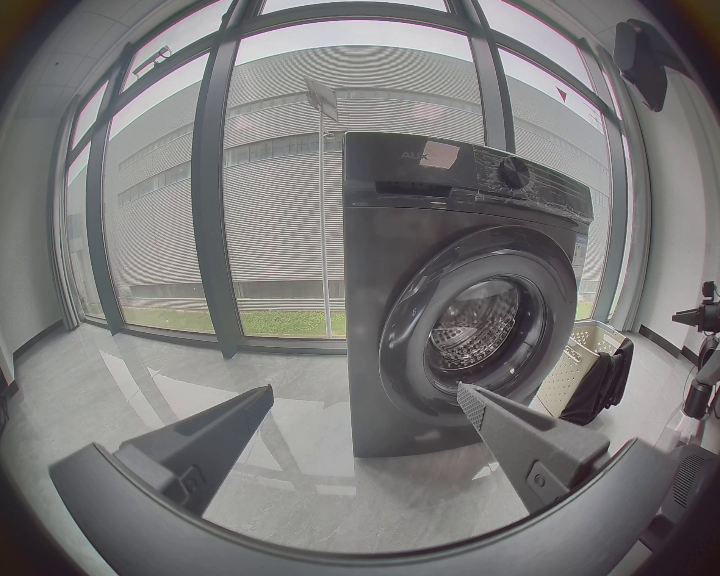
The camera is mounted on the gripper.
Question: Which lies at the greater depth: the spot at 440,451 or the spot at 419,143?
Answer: The spot at 440,451

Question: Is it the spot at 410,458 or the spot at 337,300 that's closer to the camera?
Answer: The spot at 410,458

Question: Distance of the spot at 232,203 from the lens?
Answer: 87.4 cm

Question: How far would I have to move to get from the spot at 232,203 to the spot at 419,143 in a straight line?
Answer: 100.4 cm

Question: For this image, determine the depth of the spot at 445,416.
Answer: 42.1 cm

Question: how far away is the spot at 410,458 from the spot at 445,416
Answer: 24.2 cm

